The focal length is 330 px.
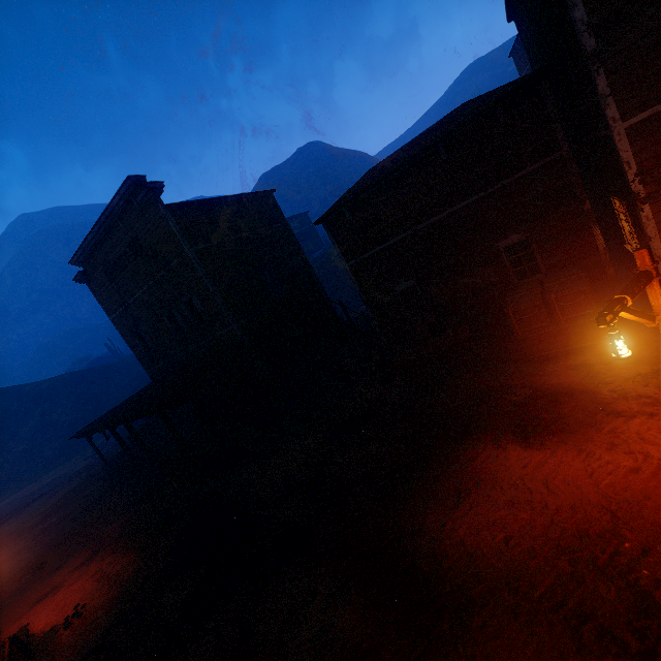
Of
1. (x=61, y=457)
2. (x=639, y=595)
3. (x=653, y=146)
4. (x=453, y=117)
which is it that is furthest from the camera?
(x=61, y=457)

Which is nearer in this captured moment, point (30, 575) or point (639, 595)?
point (639, 595)

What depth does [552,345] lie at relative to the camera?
31.4 feet

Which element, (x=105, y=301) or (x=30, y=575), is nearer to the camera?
(x=30, y=575)

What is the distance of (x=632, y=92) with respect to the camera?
6.31 meters

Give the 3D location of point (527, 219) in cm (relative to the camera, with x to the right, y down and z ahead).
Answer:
(617, -348, 1036)

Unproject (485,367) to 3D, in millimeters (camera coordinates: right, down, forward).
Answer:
(5159, 1217, 10969)

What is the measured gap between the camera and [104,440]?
36.9 meters

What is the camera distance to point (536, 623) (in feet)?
14.5

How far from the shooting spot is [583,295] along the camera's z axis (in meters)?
8.72

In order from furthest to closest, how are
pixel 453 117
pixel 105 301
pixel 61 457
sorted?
pixel 61 457
pixel 105 301
pixel 453 117

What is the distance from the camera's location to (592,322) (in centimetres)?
889

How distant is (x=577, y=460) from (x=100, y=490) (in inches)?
987

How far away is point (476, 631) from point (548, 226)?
1037 cm

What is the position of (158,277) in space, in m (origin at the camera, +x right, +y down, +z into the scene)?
(-8.80, -2.72, 16.92)

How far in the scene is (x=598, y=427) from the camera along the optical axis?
22.0 ft

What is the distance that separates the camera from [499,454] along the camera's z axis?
24.1 feet

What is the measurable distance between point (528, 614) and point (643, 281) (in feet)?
16.4

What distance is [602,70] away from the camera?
6355 mm

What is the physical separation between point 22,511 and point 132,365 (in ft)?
108

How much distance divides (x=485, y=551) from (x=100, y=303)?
923 inches

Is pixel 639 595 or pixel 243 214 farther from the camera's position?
pixel 243 214

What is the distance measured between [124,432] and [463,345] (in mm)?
36018
